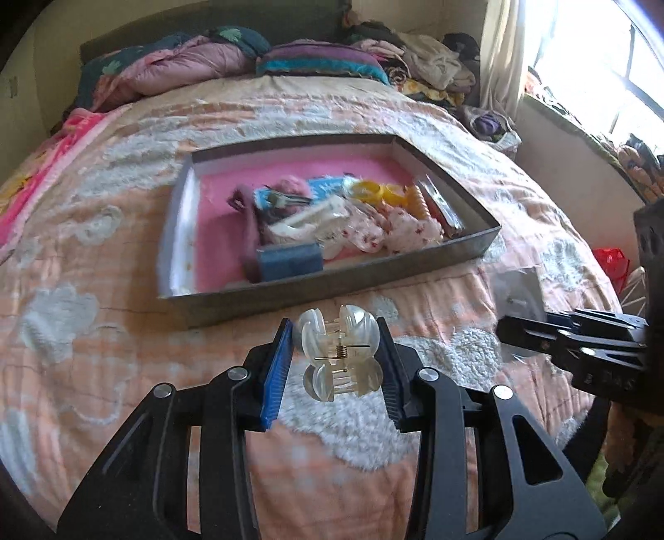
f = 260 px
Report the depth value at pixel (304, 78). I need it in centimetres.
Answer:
84.9cm.
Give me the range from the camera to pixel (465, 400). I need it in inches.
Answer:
2.6in.
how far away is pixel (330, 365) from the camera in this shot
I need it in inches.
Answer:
3.9in.
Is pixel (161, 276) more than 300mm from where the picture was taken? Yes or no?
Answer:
No.
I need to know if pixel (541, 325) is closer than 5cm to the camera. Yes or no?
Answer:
No.
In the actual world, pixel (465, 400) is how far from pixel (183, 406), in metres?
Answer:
0.090m.
